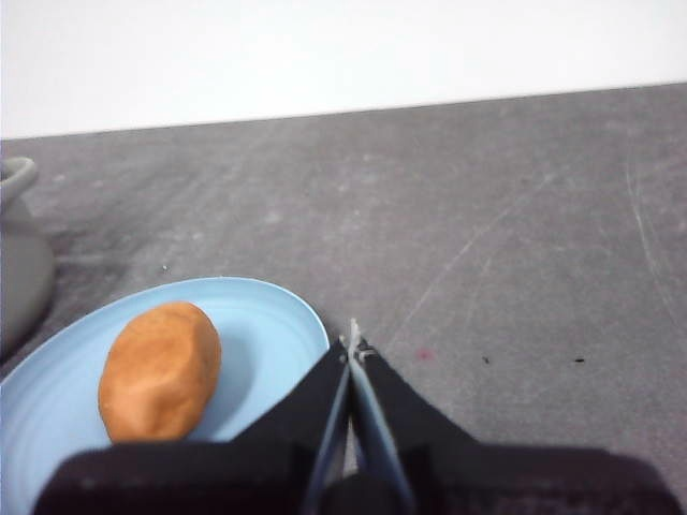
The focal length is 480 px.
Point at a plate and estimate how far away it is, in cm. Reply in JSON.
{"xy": [273, 337], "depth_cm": 32.8}
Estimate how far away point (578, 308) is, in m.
0.322
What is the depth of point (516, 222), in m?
0.421
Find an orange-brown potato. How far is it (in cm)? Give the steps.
Pixel: (158, 381)
Edges: (103, 371), (218, 371)
Span in the image = 218 - 103 = 115 px
Actual span ~ 6.1 cm
Distance from the camera = focal length * actual span / span in the image = 480 * 6.1 / 115 = 25.5 cm
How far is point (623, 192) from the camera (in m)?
0.441
